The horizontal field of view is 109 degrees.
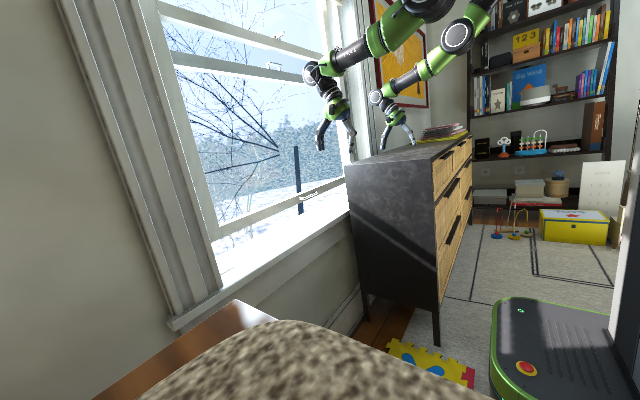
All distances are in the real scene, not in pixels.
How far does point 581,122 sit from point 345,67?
2598mm

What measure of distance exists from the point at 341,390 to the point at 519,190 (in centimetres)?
273.8

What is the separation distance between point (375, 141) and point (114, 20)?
126.0 centimetres

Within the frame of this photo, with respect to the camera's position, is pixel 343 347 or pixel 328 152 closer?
pixel 343 347

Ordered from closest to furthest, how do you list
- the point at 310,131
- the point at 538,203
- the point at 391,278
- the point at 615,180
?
the point at 391,278 → the point at 615,180 → the point at 538,203 → the point at 310,131

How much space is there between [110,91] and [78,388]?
23.37 inches

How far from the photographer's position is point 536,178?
7.517 ft

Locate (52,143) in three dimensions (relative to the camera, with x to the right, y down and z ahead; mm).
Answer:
(-490, -104, 423)

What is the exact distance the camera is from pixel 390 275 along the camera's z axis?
1.128 m

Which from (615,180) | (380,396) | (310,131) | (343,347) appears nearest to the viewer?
(380,396)

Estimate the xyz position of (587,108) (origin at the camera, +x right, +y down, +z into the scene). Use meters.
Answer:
(2.167, -0.741, 1.872)

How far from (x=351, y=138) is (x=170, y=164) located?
0.505 metres

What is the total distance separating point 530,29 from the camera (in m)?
2.035

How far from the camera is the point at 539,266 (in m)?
1.509

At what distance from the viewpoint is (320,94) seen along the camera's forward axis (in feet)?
2.376

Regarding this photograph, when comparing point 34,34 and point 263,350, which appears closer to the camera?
point 263,350

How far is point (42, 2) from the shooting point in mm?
412

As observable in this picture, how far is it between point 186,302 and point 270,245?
35.1 cm

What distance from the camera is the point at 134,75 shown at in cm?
49.4

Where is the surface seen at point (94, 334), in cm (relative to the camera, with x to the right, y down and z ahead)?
(-46.0, 27.4, 47.1)

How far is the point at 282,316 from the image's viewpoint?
882mm

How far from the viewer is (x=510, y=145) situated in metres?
2.251

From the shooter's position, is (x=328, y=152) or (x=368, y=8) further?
(x=328, y=152)
